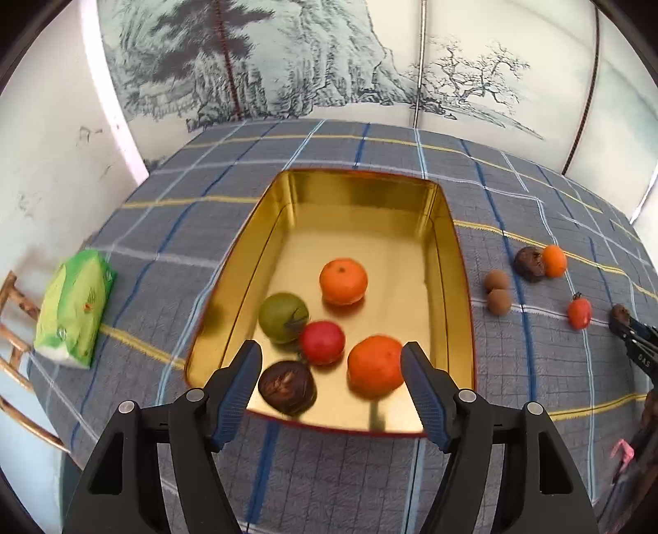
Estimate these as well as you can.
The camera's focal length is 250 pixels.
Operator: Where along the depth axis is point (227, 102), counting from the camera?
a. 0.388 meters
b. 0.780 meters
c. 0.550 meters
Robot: c
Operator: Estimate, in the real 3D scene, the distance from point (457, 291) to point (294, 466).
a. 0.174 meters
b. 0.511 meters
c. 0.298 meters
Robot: a
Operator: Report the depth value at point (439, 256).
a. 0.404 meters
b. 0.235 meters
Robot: b
